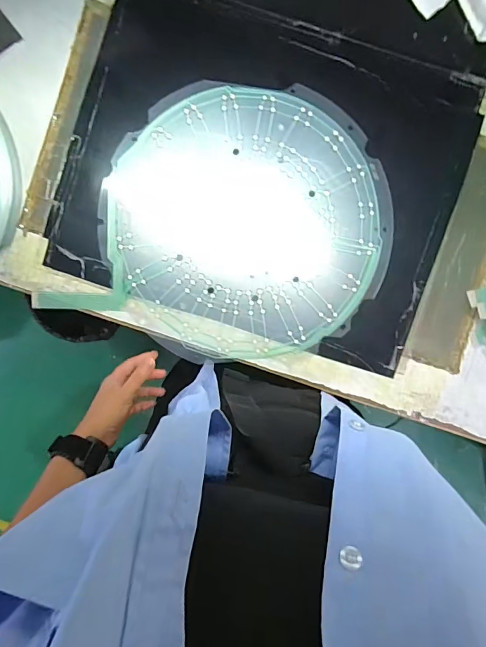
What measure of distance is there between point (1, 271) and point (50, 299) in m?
0.079

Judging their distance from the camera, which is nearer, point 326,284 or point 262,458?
point 262,458

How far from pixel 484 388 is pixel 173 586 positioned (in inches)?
19.47

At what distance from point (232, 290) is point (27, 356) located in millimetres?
1321

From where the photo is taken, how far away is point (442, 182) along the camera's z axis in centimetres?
52.1

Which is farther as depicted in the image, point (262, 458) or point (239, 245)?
point (239, 245)

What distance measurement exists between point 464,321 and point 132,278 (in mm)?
440

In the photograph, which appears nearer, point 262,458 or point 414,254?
point 262,458

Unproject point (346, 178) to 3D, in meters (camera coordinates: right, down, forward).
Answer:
(0.133, -0.187, 0.515)

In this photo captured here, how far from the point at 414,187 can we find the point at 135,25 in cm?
41.0

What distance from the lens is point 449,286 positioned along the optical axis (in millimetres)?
523

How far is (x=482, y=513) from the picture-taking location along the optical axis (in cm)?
134.9

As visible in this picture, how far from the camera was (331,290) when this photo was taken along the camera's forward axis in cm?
52.4

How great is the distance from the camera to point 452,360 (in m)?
0.532

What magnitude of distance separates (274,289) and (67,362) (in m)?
1.343

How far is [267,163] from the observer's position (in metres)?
0.515

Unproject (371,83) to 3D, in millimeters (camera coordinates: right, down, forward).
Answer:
(164, -305, 509)

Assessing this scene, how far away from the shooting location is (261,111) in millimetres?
511

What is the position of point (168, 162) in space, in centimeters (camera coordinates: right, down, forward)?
(-9.6, -20.8, 51.6)

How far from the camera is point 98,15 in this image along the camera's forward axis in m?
0.507

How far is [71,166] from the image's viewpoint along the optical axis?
514 millimetres
